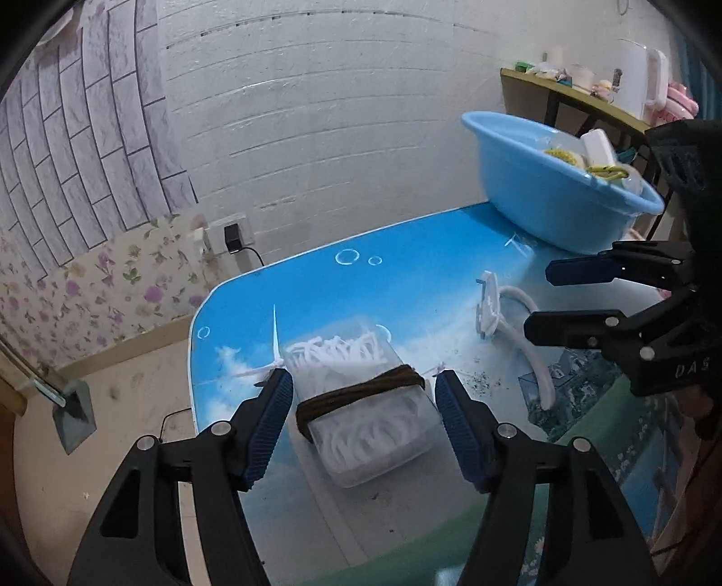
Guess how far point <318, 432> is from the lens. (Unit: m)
0.105 meters
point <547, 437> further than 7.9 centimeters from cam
yes
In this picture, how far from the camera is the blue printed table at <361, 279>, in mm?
194 millimeters
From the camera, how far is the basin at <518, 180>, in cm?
19.1 centimeters
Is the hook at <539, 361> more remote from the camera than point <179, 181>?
no
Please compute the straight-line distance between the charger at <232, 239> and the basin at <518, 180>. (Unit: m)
0.603 meters
